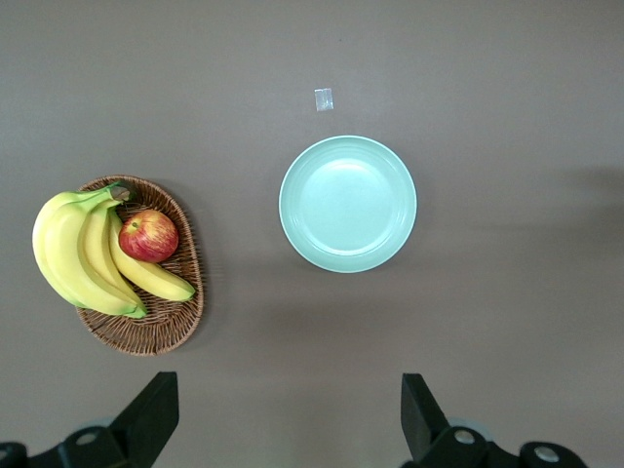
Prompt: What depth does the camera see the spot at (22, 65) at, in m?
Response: 0.553

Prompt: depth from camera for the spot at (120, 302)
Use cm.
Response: 52.6

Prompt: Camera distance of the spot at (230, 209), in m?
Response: 0.575

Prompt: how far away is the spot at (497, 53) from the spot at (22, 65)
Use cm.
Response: 68.6

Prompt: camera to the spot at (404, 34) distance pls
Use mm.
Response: 524

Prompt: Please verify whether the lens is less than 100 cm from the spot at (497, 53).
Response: Yep

